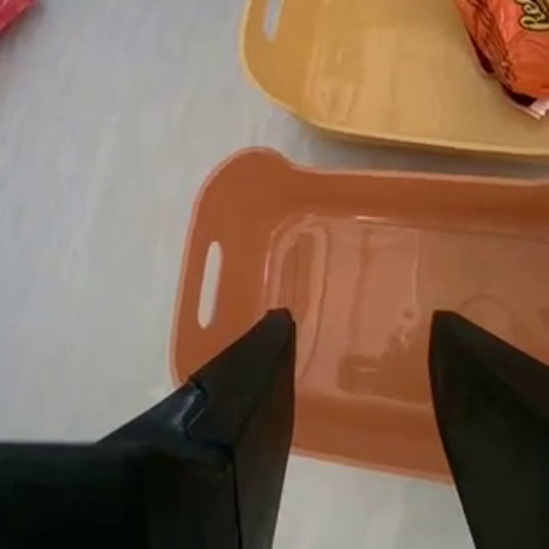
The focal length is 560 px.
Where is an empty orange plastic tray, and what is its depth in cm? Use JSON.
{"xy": [417, 310], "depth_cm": 23.4}
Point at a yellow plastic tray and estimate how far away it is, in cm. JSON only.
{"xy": [315, 52], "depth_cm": 26.2}
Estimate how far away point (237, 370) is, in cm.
7.8
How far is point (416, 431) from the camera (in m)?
0.21
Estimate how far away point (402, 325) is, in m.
0.23
